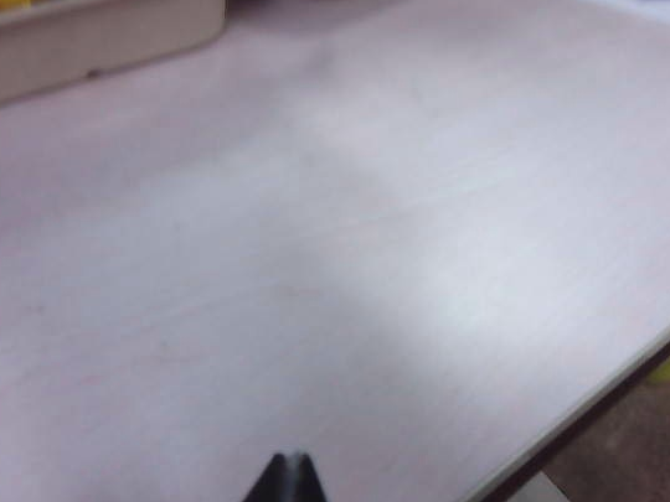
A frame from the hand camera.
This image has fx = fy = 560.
how far away is the point at 6,444 from the camera in this shot
No need to be exact.

17 centimeters.

what depth is the point at 516,331 at
No need to be exact.

19 centimeters.

Measure how far the point at 516,331 and the point at 546,439 are from each other. No need to be exact.

4 centimeters.

What's the z-distance of the point at 546,439 from the camera? No need to be exact.

17 centimeters.

Is the point at 439,128 or is the point at 194,60 the farther one from the camera?

The point at 194,60.

